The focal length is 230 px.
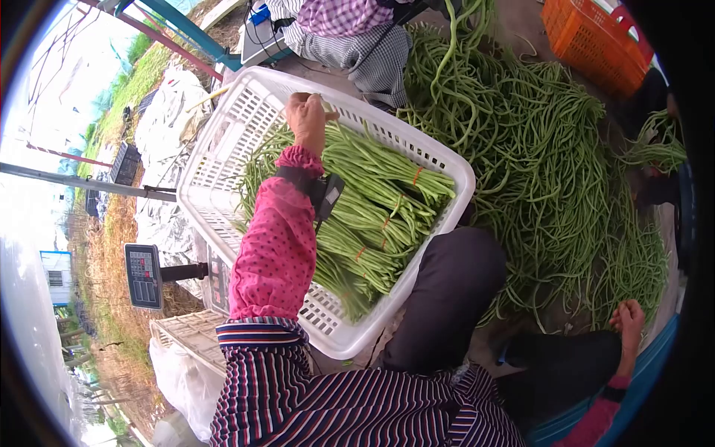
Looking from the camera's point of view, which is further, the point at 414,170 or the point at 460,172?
the point at 414,170

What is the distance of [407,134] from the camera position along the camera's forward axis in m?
0.374

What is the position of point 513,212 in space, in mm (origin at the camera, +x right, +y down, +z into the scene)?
(475, -17, 515)

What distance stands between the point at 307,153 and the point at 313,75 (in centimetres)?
67.2

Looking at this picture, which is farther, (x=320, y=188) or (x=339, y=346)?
(x=339, y=346)

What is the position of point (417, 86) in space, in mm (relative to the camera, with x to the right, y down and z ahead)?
(221, -396, 582)

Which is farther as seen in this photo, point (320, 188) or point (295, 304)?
point (320, 188)

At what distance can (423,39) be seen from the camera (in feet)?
1.702

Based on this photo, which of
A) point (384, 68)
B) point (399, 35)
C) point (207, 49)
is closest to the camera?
point (399, 35)

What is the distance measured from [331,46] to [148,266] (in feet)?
2.822

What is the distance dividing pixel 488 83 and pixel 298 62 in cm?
72.4

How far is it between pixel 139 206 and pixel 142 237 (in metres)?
0.288

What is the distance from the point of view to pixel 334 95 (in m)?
0.403

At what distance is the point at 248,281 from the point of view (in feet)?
0.812

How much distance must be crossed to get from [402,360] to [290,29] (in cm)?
81.6

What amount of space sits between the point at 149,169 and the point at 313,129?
2145 millimetres

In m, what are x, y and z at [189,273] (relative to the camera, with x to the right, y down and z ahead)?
(-0.623, 0.225, 0.753)

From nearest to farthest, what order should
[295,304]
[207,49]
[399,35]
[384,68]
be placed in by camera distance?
[295,304] → [399,35] → [384,68] → [207,49]

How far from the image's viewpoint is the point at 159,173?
1492mm

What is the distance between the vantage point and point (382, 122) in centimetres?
39.5

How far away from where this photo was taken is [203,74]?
1685mm

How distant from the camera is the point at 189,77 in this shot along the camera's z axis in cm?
167.1

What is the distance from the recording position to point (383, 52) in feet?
1.070
